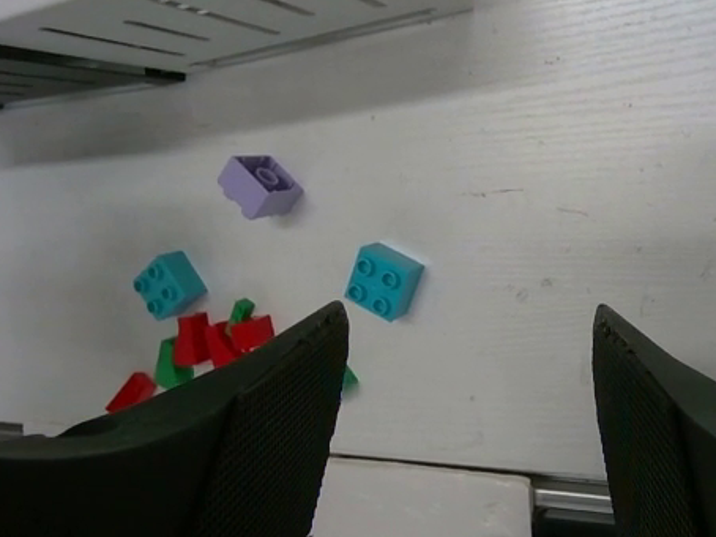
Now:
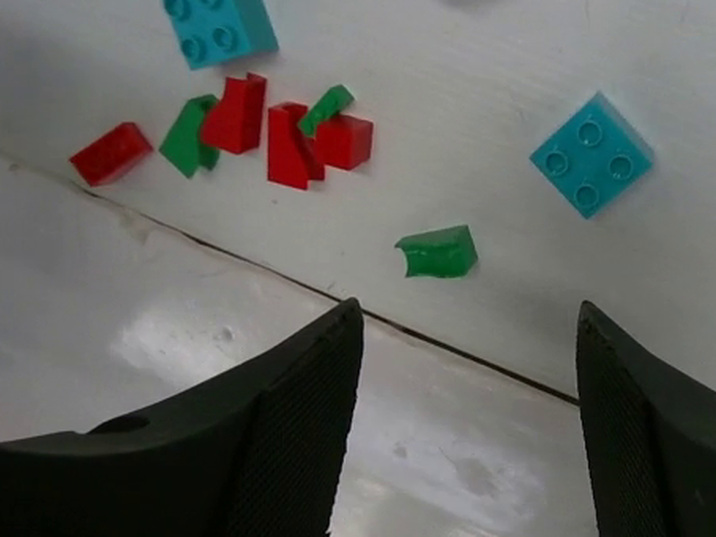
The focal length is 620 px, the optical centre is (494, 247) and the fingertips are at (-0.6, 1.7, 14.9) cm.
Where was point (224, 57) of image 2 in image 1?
[172, 305]
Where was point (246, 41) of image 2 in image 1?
[181, 291]
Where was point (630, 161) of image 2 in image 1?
[391, 274]
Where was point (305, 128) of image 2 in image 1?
[230, 333]
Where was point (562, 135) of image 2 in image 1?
[352, 274]
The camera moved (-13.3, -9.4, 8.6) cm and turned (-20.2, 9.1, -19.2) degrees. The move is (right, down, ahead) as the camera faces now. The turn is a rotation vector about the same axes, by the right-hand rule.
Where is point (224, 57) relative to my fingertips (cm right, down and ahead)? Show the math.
Same point in image 1: (172, 305)
Lens distortion: small
Corrected for the turn = (172, 305) rotated by (20.2, -9.1, 19.2) degrees = (47, -70)
Parallax in x = 47 - 224 = -177 px
Pixels from centre = 47 - 494 = -447 px
Depth = (focal length * move right - pixels from centre * move ahead) / parallax = (620 * (-13.3) - (-447) * 8.6) / (-177) = (-8246 - (-3844.2)) / (-177) = -4401.8 / (-177) = 24.9 cm
Right of the camera = (x - centre x) * depth / focal length = (224 - 494) * 24.9 / 620 = -10.8 cm
Down from the camera = (y - centre y) * depth / focal length = (57 - 247) * 24.9 / 620 = -7.6 cm
From the fingertips = (right, down, depth) - fingertips = (-10.8, -7.6, 24.9) - (-0.6, 1.7, 14.9) = (-10.2, -9.3, 10.0) cm
Between the fingers? no
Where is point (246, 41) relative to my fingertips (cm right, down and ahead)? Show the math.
Same point in image 1: (181, 291)
Lens distortion: small
Corrected for the turn = (181, 291) rotated by (20.2, -9.1, 19.2) degrees = (60, -83)
Parallax in x = 60 - 246 = -186 px
Pixels from centre = 60 - 494 = -434 px
Depth = (focal length * move right - pixels from centre * move ahead) / parallax = (620 * (-13.3) - (-434) * 8.6) / (-186) = (-8246 - (-3732.4)) / (-186) = -4513.6 / (-186) = 24.3 cm
Right of the camera = (x - centre x) * depth / focal length = (246 - 494) * 24.3 / 620 = -9.7 cm
Down from the camera = (y - centre y) * depth / focal length = (41 - 247) * 24.3 / 620 = -8.1 cm
From the fingertips = (right, down, depth) - fingertips = (-9.7, -8.1, 24.3) - (-0.6, 1.7, 14.9) = (-9.1, -9.8, 9.4) cm
Between the fingers? no
